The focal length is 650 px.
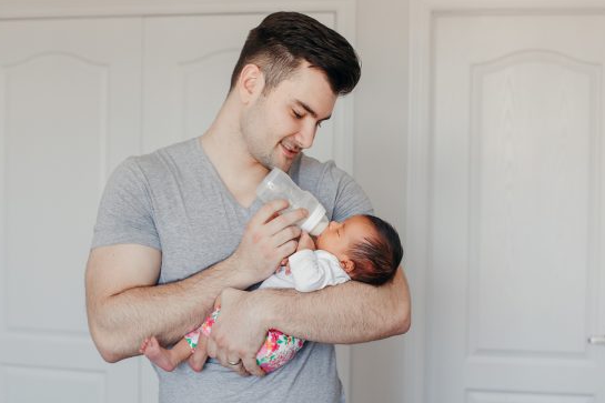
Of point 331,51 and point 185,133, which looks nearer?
point 331,51

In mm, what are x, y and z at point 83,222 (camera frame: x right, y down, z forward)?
(-899, 87, 2657)

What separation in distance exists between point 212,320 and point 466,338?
151cm

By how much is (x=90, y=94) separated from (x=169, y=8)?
0.48 meters

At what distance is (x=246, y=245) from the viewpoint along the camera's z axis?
122cm

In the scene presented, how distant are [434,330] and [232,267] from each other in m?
1.46

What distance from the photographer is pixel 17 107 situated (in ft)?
8.87

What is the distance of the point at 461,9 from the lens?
94.5 inches

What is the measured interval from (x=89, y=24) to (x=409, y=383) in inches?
74.9

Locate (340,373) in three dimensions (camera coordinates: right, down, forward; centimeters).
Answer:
(14, 66, 246)

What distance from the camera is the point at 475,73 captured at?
8.07ft

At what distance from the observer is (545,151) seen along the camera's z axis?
243 centimetres

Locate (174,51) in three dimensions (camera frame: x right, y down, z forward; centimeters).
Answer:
(-51, -60, 257)

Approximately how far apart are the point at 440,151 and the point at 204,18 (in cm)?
106

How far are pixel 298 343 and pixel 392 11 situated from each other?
1.56 m

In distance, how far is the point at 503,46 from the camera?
243cm

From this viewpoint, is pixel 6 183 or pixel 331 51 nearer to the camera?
pixel 331 51

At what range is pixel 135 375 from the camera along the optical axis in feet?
8.64

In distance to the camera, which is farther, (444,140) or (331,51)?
(444,140)

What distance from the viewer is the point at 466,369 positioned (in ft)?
8.18

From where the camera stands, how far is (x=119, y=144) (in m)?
2.61
